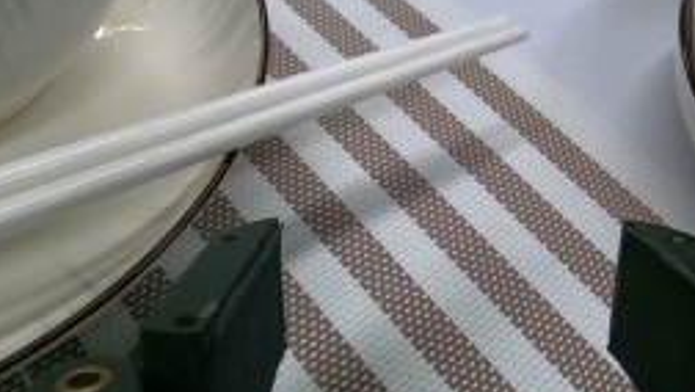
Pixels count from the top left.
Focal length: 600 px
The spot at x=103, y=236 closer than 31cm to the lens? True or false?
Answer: True.
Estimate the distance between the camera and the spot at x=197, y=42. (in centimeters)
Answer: 16.6cm.
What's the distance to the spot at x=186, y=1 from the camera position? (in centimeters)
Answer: 17.3cm.
